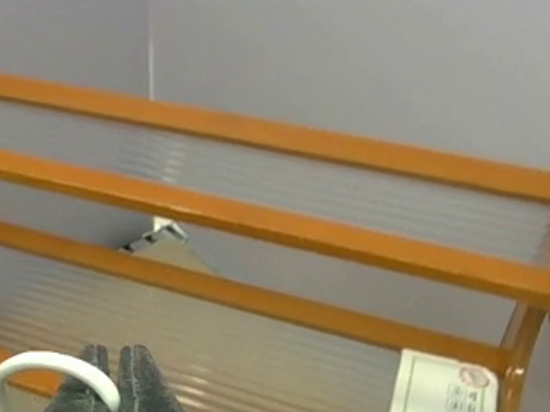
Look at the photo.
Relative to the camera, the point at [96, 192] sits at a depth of 410 mm.
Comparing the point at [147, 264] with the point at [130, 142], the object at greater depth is the point at [147, 264].
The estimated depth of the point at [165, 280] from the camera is 557 mm.
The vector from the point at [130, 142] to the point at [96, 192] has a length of 75 mm.
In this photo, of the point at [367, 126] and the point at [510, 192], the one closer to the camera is the point at [510, 192].
